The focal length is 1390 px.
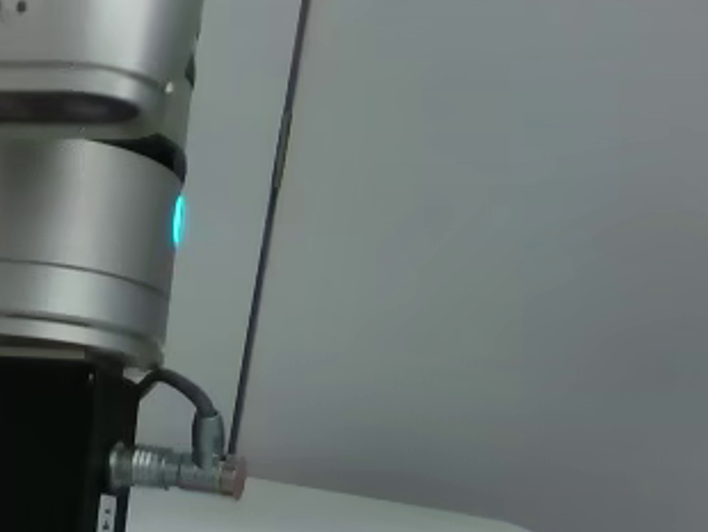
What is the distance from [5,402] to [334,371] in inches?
23.87

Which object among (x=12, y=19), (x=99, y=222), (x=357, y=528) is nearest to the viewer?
(x=12, y=19)

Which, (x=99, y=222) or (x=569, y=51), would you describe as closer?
(x=99, y=222)

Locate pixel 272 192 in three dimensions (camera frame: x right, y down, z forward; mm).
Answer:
(-48, -43, 822)

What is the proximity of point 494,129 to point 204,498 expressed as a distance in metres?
0.27

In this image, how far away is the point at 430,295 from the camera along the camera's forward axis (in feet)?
2.74

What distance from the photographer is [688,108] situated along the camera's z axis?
82.6cm

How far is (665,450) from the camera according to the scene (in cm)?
85.8

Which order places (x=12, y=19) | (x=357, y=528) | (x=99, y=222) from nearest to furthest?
(x=12, y=19), (x=99, y=222), (x=357, y=528)

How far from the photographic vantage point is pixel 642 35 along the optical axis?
0.82 m

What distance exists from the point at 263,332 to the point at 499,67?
0.675 ft

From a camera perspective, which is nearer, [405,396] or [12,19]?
[12,19]

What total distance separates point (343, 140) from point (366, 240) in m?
0.06

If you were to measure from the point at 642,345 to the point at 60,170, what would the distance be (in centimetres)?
65.0

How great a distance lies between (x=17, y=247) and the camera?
0.777 ft

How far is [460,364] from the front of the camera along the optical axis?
2.768 feet

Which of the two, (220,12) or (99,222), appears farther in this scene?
(220,12)

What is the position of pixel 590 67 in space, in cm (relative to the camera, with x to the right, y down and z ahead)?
(13.3, -11.3, 81.9)

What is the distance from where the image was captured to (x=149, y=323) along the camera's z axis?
250 mm

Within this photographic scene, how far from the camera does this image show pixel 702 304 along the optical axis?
0.84 meters

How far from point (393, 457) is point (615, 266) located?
173 mm

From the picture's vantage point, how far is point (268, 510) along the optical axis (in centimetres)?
76.9

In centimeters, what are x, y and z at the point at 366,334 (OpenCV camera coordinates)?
(0.8, 4.1, 83.8)
